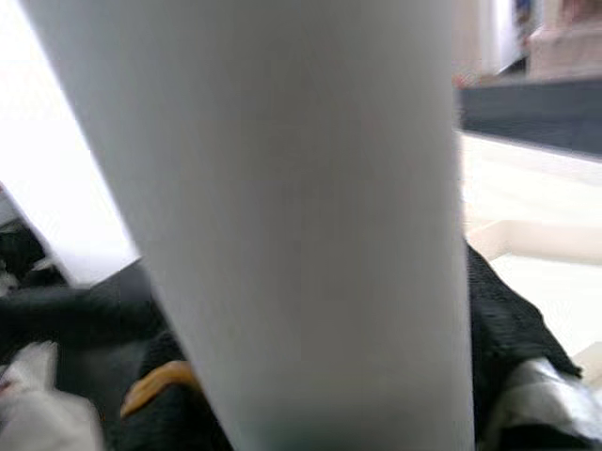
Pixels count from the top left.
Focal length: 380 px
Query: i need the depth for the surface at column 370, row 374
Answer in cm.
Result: I'd estimate 5.8 cm.
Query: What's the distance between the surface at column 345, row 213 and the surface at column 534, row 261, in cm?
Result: ~27.5 cm
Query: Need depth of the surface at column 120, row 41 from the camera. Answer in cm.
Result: That's 4.0 cm.
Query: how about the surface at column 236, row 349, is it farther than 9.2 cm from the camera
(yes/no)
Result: no
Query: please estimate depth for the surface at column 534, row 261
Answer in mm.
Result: Somewhere near 269 mm.
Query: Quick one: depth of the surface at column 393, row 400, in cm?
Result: Its depth is about 6.1 cm.
